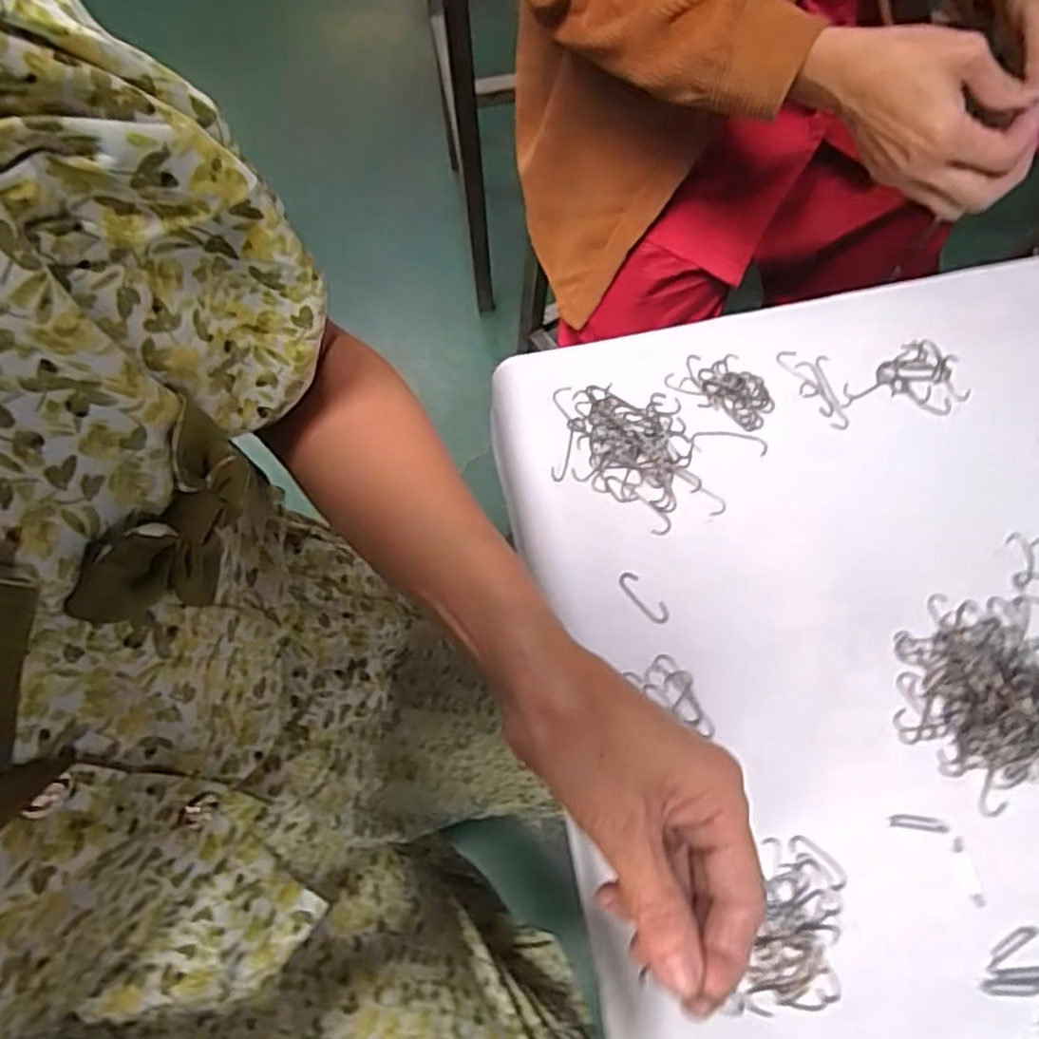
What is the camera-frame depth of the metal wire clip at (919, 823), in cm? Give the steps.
Edges: (888, 819), (950, 828)
Real span parallel to the image plane ≈ 3.5 cm
Apparent span = √((950 − 888)² + (828 − 819)²) = 63 px
Focal length ≈ 720 px
Distance = focal length × real span / apparent span = 720 × 3.5 / 63 = 40.0 cm
